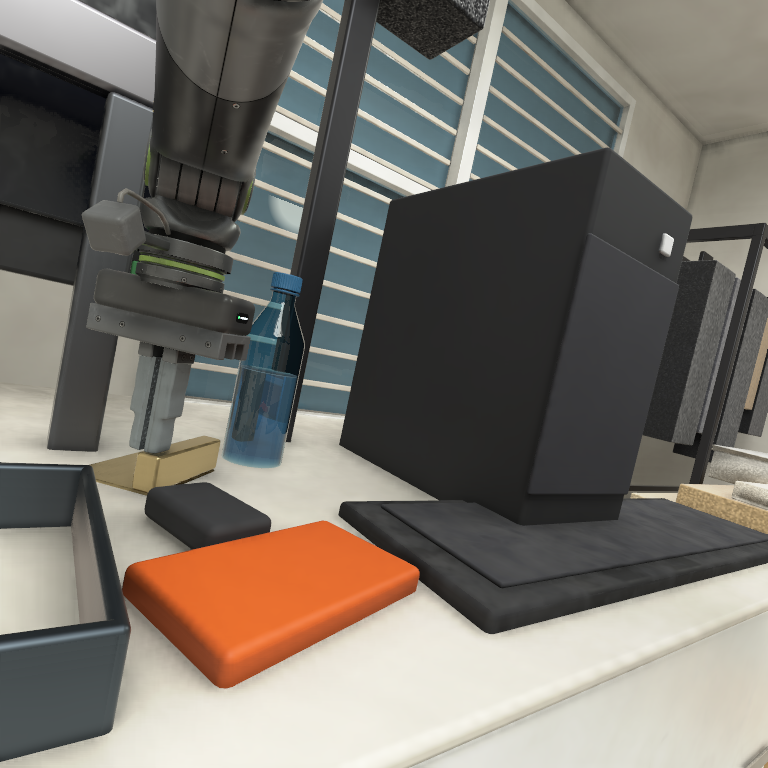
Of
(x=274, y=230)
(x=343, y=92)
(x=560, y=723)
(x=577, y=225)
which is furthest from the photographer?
(x=274, y=230)

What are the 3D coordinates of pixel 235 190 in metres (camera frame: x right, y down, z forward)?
(-0.109, -0.141, 0.350)

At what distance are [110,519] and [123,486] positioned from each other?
0.06m

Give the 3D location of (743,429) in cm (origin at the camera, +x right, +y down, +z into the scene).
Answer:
(192.2, 24.3, 255.7)

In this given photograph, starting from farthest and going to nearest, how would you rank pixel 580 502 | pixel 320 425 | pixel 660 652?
pixel 320 425
pixel 580 502
pixel 660 652

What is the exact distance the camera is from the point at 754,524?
1.46 m

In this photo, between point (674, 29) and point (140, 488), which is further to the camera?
point (674, 29)

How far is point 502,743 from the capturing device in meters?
0.23

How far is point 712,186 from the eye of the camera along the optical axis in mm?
3297

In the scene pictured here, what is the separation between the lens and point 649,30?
8.099 feet

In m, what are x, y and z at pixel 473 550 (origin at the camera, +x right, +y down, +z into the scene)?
(0.066, 0.124, 0.355)

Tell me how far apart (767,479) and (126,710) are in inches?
90.38

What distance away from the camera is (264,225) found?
1.67m

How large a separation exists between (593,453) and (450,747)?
34.9 cm

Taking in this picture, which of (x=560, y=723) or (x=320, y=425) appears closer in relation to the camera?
(x=560, y=723)

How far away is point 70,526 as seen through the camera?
297 mm

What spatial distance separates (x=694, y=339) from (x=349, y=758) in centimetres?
227.5

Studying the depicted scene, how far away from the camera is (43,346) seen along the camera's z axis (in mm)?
1425

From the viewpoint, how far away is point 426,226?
617 millimetres

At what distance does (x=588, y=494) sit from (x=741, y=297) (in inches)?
73.47

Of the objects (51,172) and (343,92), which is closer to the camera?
(51,172)

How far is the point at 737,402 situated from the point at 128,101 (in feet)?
9.14

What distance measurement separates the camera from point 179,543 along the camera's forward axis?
30.5 centimetres
